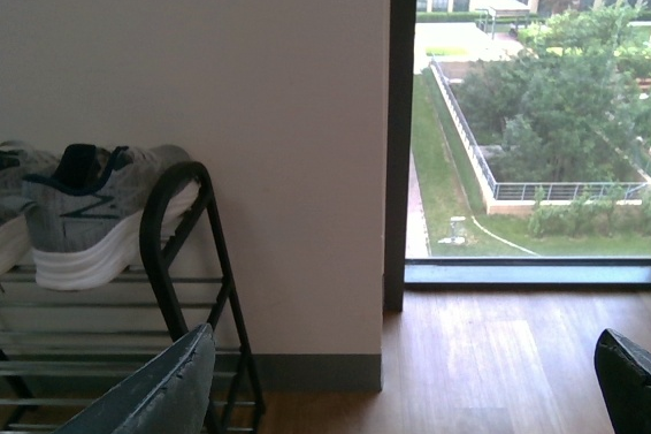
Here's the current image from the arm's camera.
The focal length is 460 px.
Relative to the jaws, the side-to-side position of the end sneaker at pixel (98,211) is 26.8 centimetres left.
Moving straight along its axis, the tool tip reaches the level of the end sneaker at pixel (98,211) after 31.4 centimetres.
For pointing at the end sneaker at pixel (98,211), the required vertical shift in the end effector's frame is down.
